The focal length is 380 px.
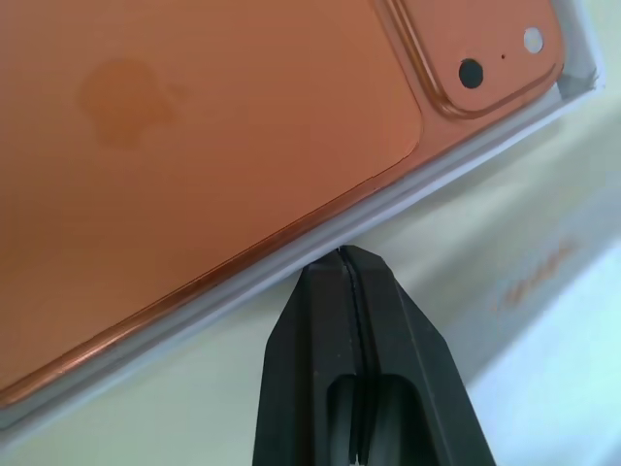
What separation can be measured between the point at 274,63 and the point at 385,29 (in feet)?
0.091

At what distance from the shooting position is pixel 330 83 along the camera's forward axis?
8.5 cm

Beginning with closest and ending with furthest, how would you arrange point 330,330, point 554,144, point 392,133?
point 330,330
point 392,133
point 554,144

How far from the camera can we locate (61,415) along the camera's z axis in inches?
3.12

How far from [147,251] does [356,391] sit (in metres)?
0.050

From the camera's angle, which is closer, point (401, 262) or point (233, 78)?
point (233, 78)

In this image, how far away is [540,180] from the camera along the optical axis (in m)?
0.120

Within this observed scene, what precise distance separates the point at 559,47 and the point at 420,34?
1.62 inches

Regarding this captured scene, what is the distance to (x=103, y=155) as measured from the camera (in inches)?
3.00

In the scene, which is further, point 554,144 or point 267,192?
point 554,144

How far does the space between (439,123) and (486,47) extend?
0.074 ft

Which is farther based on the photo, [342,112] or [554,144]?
[554,144]

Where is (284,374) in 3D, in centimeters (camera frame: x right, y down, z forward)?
(-0.3, 2.2, 6.0)

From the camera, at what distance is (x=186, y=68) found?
0.078 metres

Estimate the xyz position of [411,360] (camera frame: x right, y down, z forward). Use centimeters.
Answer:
(1.7, 2.0, 6.0)

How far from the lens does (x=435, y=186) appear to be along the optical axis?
0.303 feet

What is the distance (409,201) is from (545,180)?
0.195 ft

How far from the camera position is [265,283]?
0.276ft

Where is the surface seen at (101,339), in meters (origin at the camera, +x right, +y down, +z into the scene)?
(-0.042, 0.022, 0.078)

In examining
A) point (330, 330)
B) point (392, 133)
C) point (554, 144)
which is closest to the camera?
point (330, 330)

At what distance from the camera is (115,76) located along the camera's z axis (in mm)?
76

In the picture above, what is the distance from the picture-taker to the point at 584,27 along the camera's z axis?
10.4 centimetres
